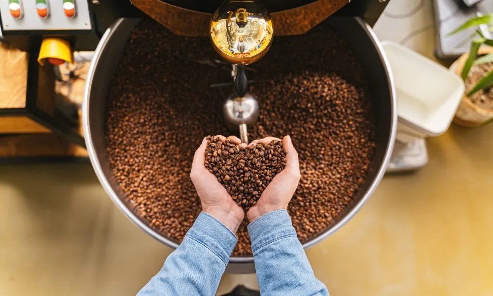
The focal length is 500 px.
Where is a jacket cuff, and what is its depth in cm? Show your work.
Position in the image: (213, 236)
Edges: (195, 220), (231, 251)
Span in the image = √((231 - 195)² + (251 - 220)²) = 48 px
Physical span ≈ 9.3 cm
Depth = focal length × physical span / span in the image = 500 × 9.3 / 48 = 96.9 cm
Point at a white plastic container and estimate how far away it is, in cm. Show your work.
Position in the image: (423, 92)
Edges: (398, 44), (442, 132)
Span in the image = √((442 - 398)² + (132 - 44)²) = 98 px
Physical span ≈ 25.2 cm
Depth = focal length × physical span / span in the image = 500 × 25.2 / 98 = 128.6 cm
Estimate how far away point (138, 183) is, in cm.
117.8
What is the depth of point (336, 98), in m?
1.21
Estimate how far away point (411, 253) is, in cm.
132.8
